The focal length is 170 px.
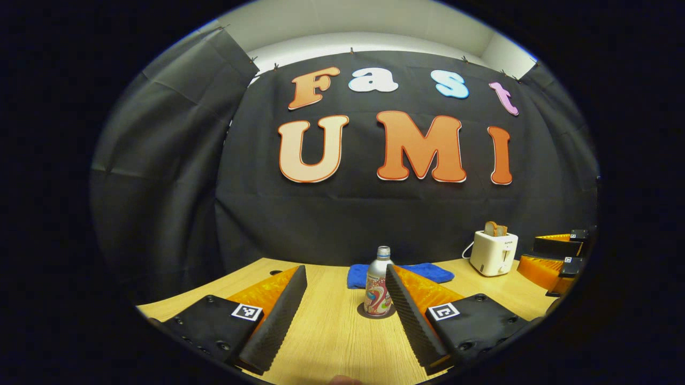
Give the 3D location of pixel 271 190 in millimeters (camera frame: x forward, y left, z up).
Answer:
(689, 302, 25)

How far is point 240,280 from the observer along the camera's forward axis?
1.399 feet

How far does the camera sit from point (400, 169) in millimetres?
616

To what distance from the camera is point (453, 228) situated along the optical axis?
611 mm

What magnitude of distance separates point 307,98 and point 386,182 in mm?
621

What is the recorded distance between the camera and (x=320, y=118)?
69.6cm

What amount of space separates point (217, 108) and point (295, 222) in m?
0.87

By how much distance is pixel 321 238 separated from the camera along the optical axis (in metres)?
0.65

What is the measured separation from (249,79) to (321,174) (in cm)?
108.4

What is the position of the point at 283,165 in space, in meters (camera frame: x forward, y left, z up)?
(0.690, 0.246, 0.146)

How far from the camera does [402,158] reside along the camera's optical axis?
2.031 feet

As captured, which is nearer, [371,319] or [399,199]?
[371,319]

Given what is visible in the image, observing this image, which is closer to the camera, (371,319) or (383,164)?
(371,319)

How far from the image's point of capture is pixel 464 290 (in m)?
0.35

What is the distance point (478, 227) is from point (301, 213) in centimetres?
78.1

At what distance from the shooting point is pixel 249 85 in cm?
84.8

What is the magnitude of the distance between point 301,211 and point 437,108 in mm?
821

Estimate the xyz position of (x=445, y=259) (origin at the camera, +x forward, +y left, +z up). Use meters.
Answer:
(0.624, -0.472, -0.330)

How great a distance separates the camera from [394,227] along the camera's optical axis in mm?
628

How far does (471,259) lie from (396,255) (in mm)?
365
